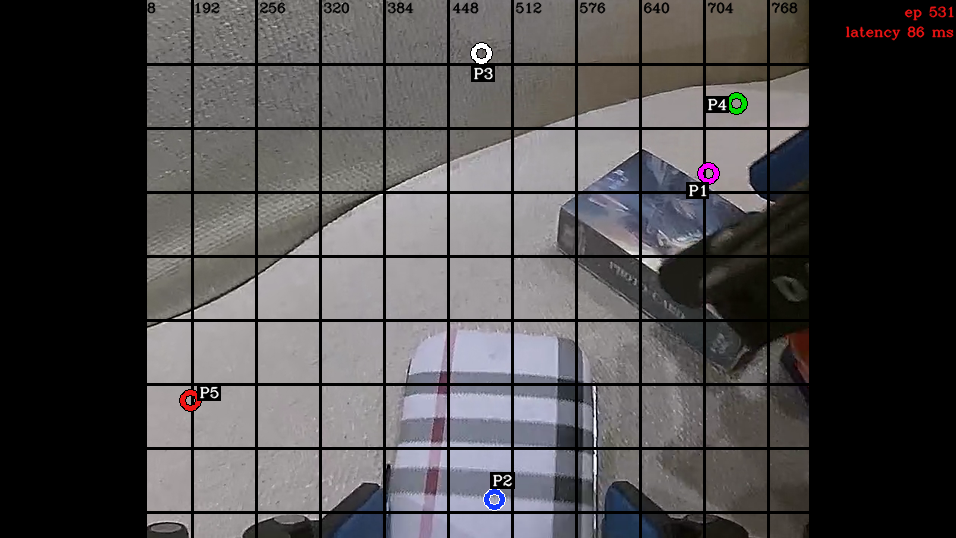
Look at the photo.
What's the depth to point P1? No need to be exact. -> It's 27 centimeters away.
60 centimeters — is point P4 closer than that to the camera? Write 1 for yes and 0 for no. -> 1
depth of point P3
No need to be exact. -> The camera is 27 centimeters from point P3.
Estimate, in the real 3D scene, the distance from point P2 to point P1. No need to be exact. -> Close to 20 centimeters.
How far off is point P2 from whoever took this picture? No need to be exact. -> Estimated at 14 centimeters.
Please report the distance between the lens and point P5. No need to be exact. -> The depth is 20 centimeters.
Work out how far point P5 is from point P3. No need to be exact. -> Roughly 21 centimeters.
